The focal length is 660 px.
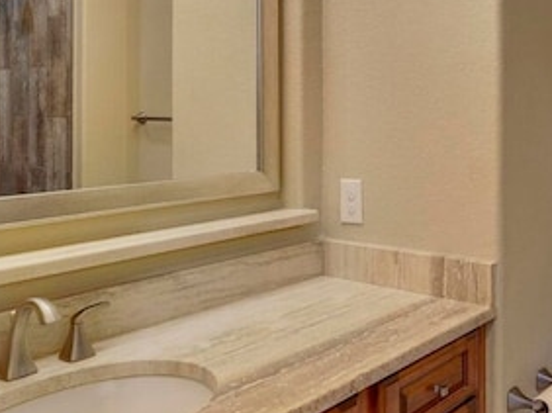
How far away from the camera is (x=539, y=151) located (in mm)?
1631

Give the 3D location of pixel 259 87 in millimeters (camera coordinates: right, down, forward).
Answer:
(-41, -322, 1786)

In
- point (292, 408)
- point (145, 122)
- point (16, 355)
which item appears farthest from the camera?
point (145, 122)

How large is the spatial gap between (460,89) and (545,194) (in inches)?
15.9

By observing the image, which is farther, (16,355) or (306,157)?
(306,157)

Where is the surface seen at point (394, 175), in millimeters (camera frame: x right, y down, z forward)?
(309, -81, 1709)

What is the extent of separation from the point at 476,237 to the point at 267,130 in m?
0.63

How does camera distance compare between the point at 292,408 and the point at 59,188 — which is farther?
the point at 59,188

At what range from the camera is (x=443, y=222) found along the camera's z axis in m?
1.61

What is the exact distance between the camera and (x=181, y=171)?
1.66 m

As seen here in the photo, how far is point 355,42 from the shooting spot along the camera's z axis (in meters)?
1.75

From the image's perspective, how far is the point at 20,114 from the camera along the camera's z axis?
1416 millimetres

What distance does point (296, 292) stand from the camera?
175cm

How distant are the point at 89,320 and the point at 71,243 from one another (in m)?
0.16

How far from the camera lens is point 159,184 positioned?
1625 mm

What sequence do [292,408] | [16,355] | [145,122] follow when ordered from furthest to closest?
[145,122]
[16,355]
[292,408]

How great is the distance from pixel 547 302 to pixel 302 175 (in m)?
0.75

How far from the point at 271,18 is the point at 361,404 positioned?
102 centimetres

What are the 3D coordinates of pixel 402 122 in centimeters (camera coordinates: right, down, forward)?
(32, -22, 167)

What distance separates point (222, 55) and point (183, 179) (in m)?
0.33

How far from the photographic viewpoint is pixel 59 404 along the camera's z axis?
134 centimetres

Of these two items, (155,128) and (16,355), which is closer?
(16,355)

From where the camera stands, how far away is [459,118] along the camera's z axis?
60.5 inches
